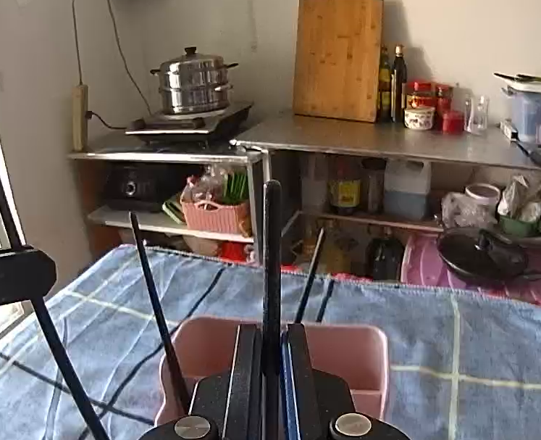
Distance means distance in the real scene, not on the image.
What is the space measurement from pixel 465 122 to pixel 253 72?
0.80 m

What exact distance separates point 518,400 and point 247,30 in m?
1.54

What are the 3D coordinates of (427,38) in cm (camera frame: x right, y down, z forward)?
(53.9, -62.4, 137.3)

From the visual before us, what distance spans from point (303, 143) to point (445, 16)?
0.70 m

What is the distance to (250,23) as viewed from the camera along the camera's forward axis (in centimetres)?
156.4

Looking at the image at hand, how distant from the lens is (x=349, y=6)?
139.0 cm

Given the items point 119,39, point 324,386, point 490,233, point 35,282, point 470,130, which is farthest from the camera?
point 119,39

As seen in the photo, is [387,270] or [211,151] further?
[387,270]

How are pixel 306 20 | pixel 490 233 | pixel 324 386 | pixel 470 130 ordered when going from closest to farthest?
pixel 324 386 < pixel 490 233 < pixel 470 130 < pixel 306 20

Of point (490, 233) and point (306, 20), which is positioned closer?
point (490, 233)

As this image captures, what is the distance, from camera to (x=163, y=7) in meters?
1.63

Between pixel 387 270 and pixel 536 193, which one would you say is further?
pixel 387 270

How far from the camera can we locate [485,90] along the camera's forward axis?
1361 millimetres

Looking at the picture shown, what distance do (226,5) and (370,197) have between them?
0.91m

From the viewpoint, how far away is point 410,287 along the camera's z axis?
0.57 m

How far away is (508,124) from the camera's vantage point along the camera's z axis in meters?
1.32

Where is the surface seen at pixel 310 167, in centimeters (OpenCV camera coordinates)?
(13.9, -18.5, 155.1)

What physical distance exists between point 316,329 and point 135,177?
1380 mm

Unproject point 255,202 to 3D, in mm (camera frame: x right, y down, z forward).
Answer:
(-45, -52, 1324)

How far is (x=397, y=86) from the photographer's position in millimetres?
1431

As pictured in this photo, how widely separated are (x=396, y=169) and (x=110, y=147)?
978mm

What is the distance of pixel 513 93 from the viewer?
118.9 cm

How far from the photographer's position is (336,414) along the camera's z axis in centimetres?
8.3
